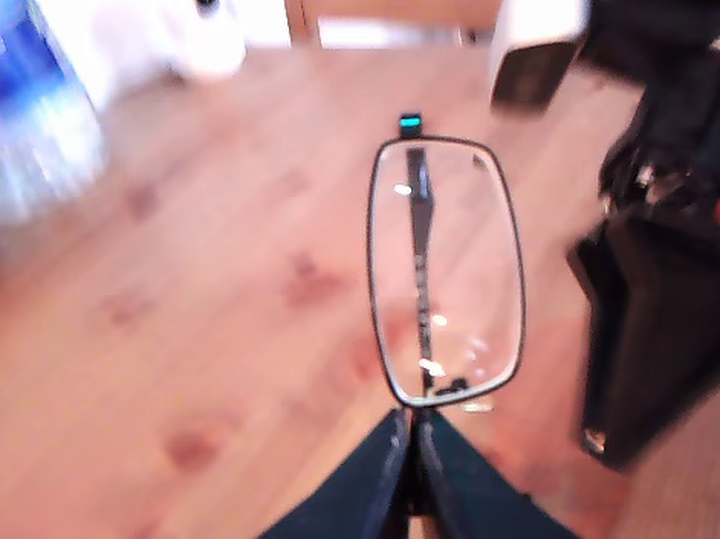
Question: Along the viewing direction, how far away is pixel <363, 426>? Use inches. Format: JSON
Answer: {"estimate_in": 14.0}

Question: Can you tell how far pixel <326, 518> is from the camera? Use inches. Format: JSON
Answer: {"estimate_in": 3.5}

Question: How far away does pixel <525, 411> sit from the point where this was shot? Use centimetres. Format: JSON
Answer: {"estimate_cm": 33.6}

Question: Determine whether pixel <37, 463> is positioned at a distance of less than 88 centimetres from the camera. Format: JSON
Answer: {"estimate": true}

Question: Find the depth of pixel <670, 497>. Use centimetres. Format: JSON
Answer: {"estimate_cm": 28.5}

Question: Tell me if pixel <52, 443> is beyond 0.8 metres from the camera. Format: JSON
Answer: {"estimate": false}

